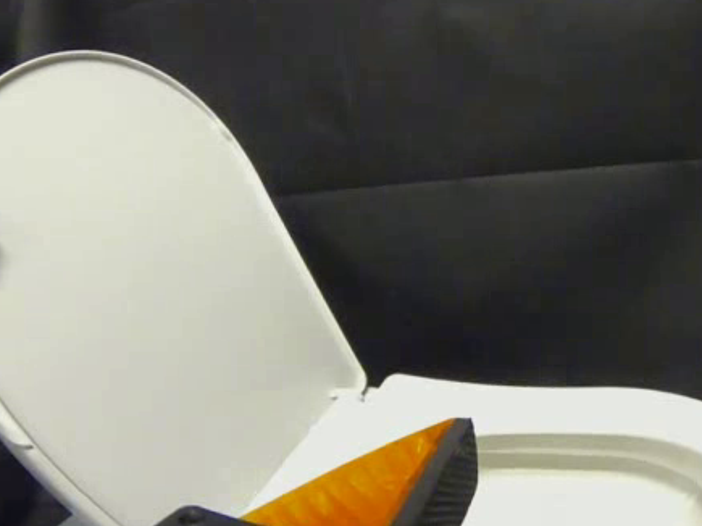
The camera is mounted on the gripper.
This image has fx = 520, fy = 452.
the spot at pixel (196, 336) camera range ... 18.6 inches
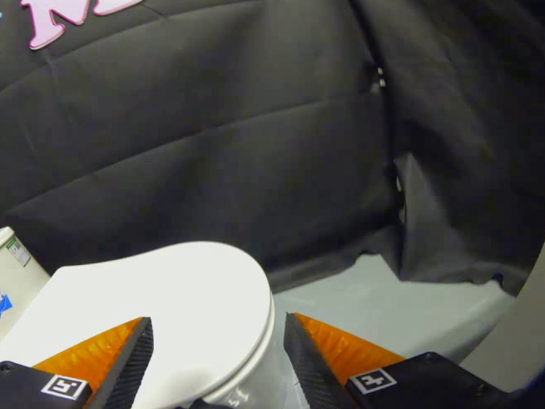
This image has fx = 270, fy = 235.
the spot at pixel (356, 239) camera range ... 40.6 inches
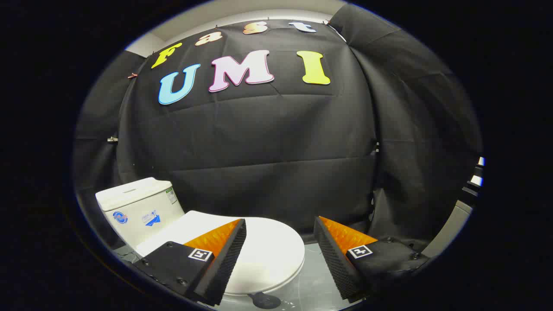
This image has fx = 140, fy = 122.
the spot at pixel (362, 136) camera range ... 27.2 inches
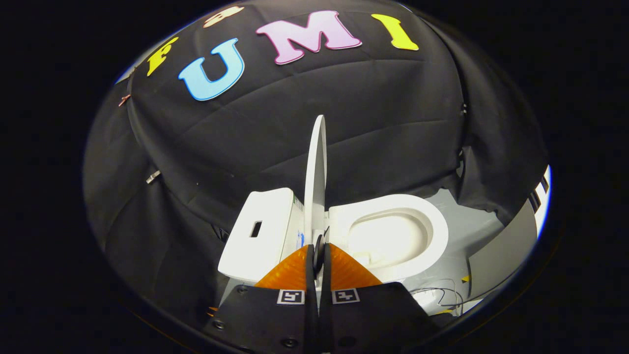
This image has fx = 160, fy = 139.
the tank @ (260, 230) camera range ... 16.9 inches
